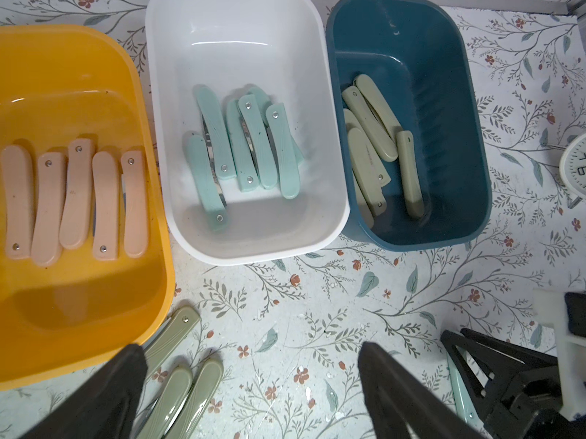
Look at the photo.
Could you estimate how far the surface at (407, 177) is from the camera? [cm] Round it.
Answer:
It's about 31 cm away.
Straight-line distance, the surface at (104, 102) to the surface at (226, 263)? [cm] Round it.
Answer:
The distance is about 21 cm.
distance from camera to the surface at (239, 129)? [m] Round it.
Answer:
0.26 m from the camera.
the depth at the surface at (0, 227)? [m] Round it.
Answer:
Maybe 0.19 m.
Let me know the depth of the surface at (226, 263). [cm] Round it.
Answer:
Roughly 19 cm from the viewpoint.
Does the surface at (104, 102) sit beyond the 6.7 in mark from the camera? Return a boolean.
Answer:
true
